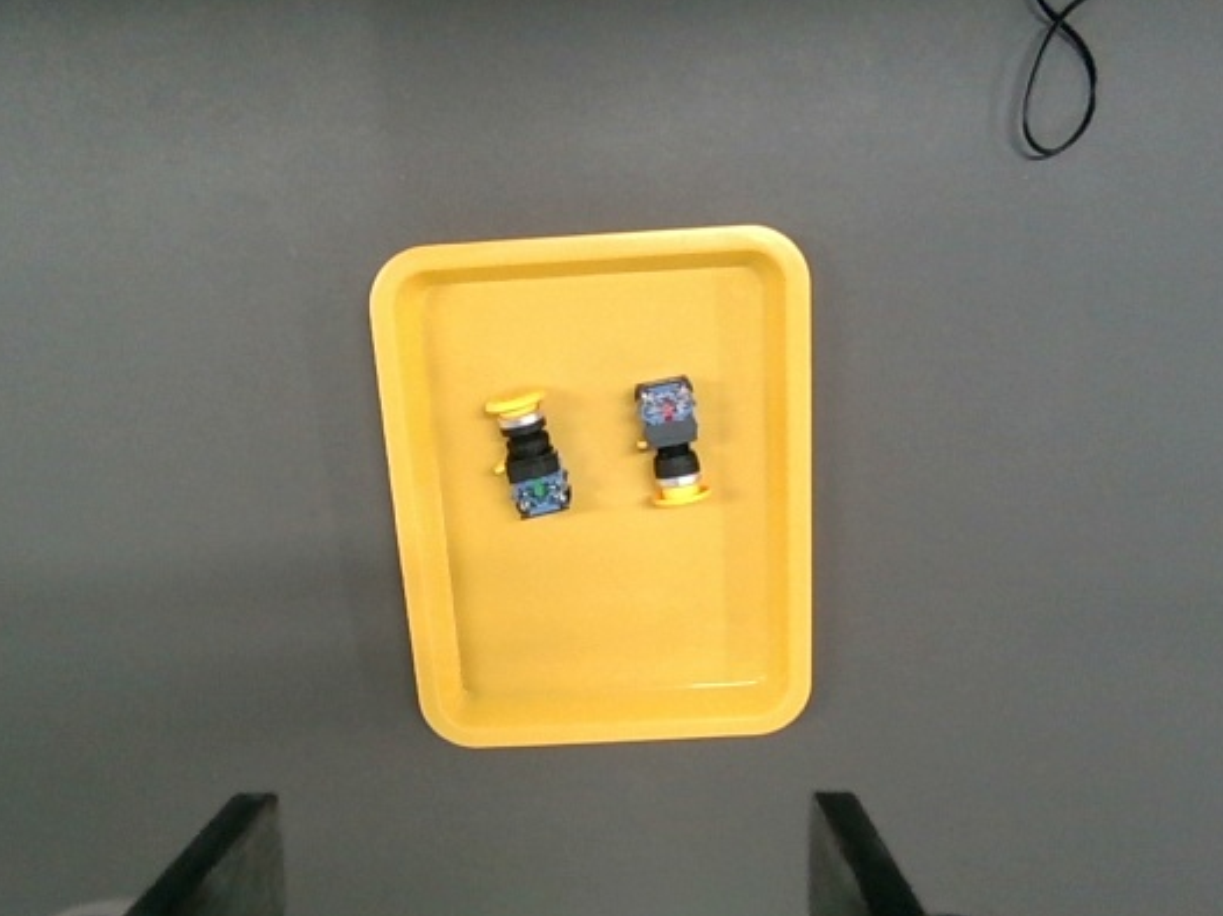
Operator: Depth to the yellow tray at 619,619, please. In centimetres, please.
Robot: 62.0 cm
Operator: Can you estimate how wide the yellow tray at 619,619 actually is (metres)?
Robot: 0.264 m
